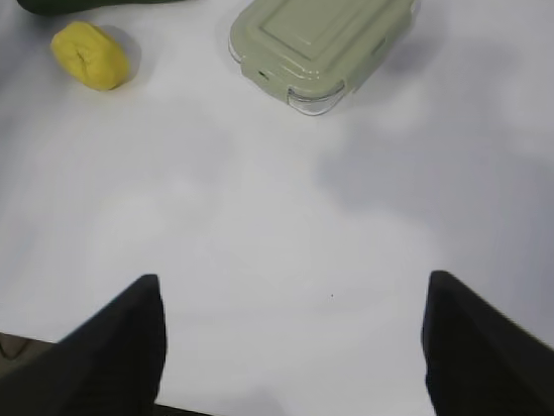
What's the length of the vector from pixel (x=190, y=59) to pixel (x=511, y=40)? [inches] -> 10.9 inches
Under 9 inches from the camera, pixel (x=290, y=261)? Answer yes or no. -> no
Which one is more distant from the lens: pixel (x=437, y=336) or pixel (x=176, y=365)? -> pixel (x=176, y=365)
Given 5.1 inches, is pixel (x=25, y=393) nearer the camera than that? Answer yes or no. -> yes
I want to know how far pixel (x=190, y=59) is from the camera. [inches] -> 17.4 inches
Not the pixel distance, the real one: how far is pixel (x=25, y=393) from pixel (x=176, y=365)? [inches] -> 11.3 inches
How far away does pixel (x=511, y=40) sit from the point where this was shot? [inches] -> 16.3 inches
